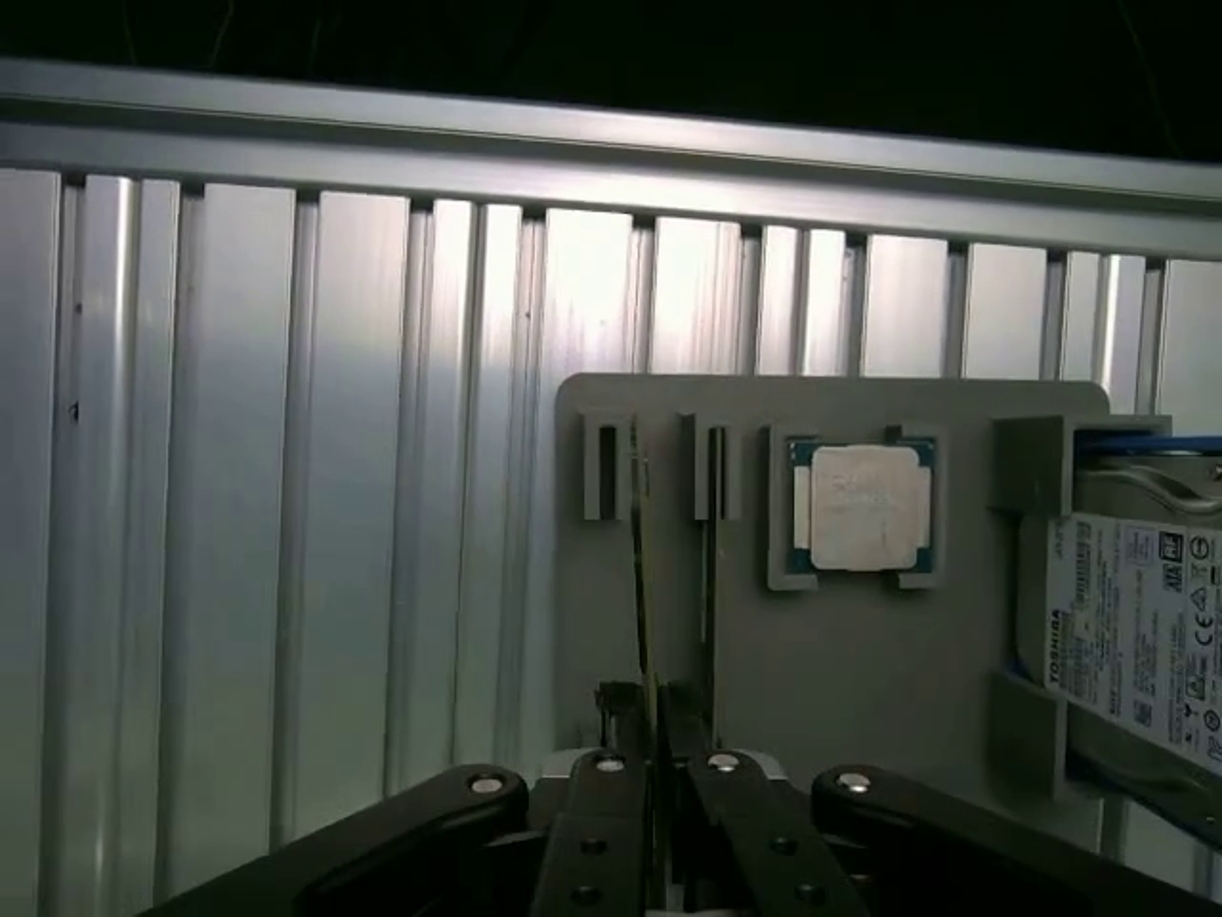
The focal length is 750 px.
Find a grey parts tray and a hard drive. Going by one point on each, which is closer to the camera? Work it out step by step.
Grey parts tray: pixel (841, 671), depth ≈ 27.3 cm
Hard drive: pixel (1146, 631), depth ≈ 21.1 cm
Compare the depths: 21.1 < 27.3
Closer to the camera: hard drive
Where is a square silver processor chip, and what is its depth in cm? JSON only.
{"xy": [863, 507], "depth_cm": 26.0}
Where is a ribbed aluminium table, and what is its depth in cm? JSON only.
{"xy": [289, 478], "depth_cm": 26.7}
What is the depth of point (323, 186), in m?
0.266
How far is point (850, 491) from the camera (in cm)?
26.0
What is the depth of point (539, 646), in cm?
27.3
